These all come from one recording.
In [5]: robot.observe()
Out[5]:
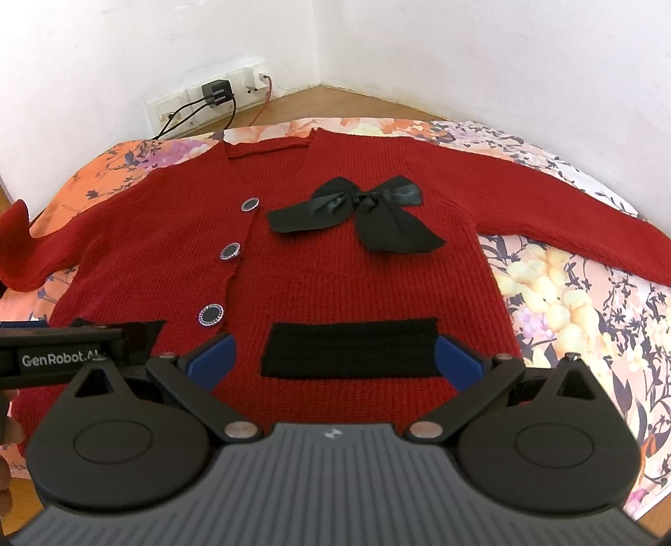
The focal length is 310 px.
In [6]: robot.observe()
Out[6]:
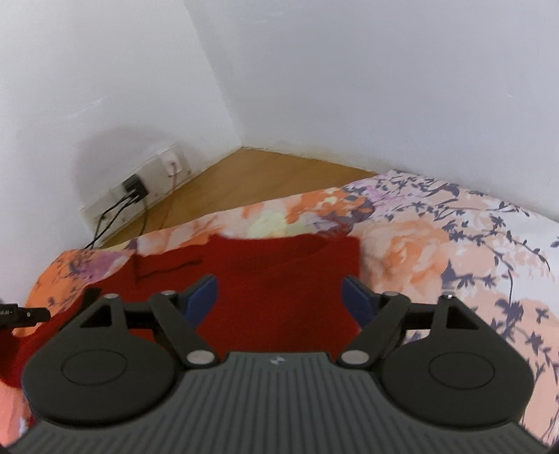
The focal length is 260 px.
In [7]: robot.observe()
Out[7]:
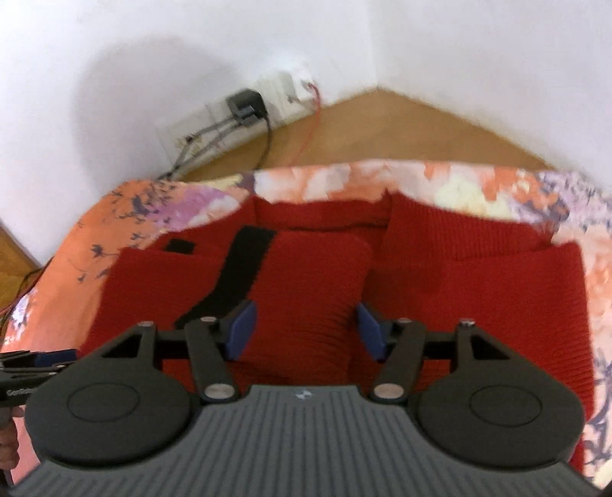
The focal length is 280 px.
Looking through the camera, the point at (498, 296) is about 166 mm away.
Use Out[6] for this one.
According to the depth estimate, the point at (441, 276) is 197 mm from the camera.
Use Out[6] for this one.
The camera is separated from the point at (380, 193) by 323 mm.
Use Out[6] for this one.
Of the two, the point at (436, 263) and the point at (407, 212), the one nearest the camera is the point at (436, 263).
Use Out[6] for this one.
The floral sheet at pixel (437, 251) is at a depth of 213 mm.
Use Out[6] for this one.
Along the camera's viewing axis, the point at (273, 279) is 241 mm out.
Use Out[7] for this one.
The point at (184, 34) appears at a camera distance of 305 mm.
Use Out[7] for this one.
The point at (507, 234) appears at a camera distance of 202 mm.
